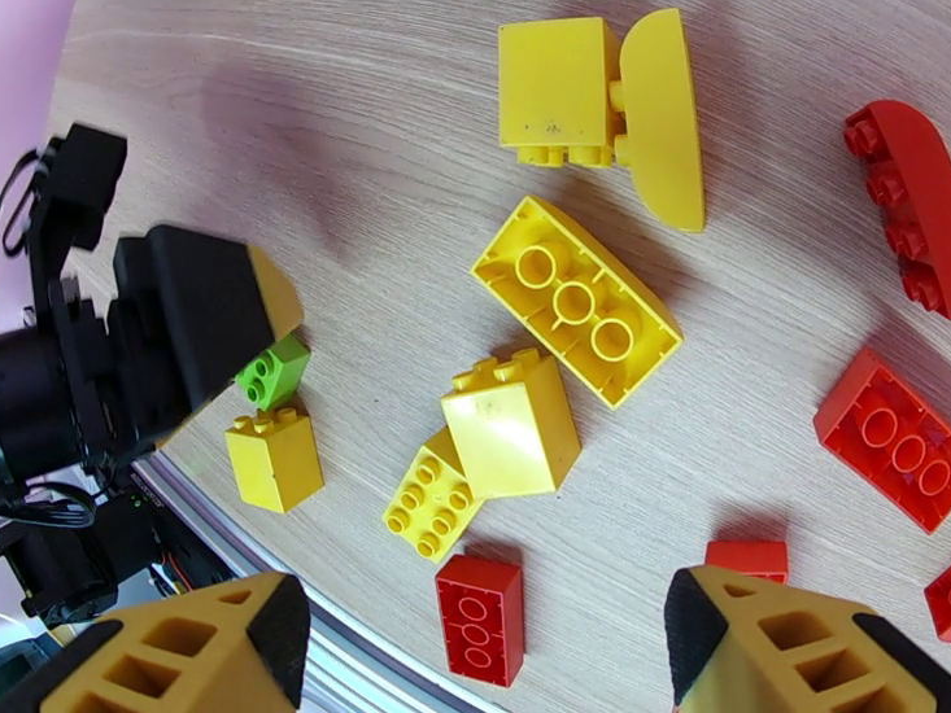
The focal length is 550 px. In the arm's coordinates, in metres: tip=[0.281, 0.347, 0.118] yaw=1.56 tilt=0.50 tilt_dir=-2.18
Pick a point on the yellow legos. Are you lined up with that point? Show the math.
Yellow legos: pixel (575, 303)
Going straight down, the gripper lands at: (617, 415)
Offset right in the picture ≈ -0.011 m
Offset up in the picture ≈ 0.041 m
Picture right, in the arm's axes = (cos(yaw), sin(yaw)) = (cos(1.56), sin(1.56)) = (0.011, 1.000)
Picture up, in the arm's axes = (-sin(yaw), cos(yaw)) = (-1.000, 0.011)
Move = offset right · picture right + offset up · picture up = -0.011 · (0.011, 1.000) + 0.041 · (-1.000, 0.011) = (-0.041, -0.011) m
Target = tip + move = (0.281, 0.347) + (-0.041, -0.011) = (0.240, 0.336) m
Length of the move = √((-0.041)² + (-0.011)²) = 0.042 m
Lined up (within 0.02 m)? 0.042 ≥ 0.02, so no
